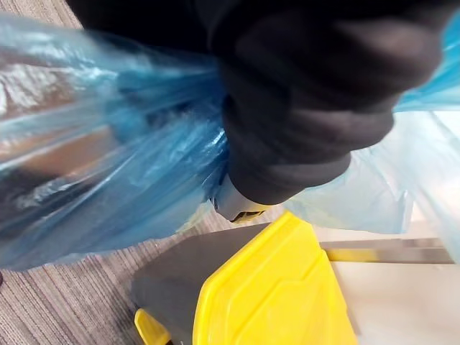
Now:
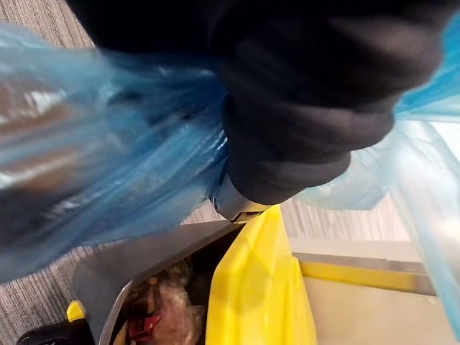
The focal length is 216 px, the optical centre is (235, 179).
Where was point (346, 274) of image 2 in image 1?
[368, 250]
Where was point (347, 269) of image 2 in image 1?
[368, 246]
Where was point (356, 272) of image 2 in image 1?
[376, 247]
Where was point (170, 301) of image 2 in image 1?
hidden
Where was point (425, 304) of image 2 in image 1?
[433, 265]
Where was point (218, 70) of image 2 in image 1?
on the gripper
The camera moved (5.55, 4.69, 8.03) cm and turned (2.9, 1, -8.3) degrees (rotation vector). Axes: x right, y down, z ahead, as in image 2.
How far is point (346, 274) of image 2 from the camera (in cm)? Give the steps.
In image 1: (368, 250)
Lens distortion: small
Corrected for the turn = (368, 250) rotated by (-2.9, -1, 8.3) degrees = (353, 280)
Shift in x = 353 - 346 = 7 px, too small to triangulate
Estimated depth: about 35.7 cm
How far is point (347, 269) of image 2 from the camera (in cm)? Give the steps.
In image 1: (368, 246)
Lens distortion: small
Corrected for the turn = (368, 246) rotated by (-2.9, -1, 8.3) degrees = (353, 276)
Shift in y = 276 - 269 = 7 px, too small to triangulate
Estimated depth: about 35.5 cm
